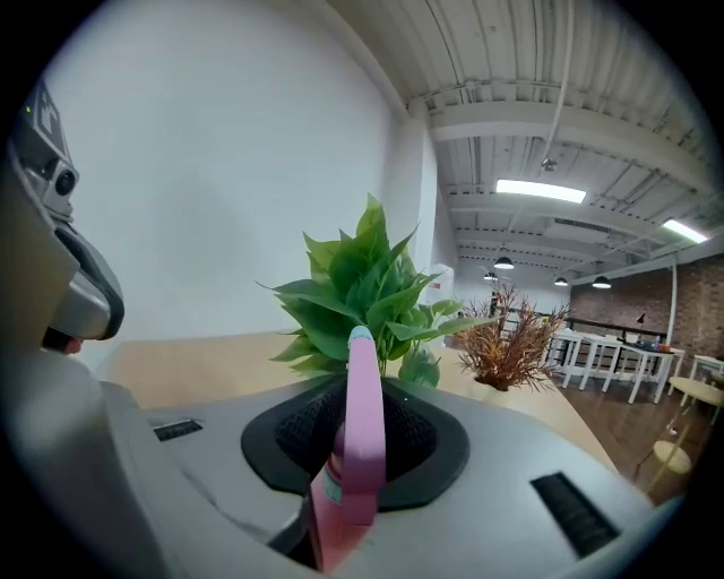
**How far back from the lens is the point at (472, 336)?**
Around 0.265 meters.

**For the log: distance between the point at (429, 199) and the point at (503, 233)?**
Around 3.202 meters.

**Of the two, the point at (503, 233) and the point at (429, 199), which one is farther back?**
The point at (503, 233).

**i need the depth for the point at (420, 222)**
Around 1.102 meters.

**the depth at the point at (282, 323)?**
Around 0.665 meters.

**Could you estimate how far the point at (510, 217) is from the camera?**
Around 2.521 meters.

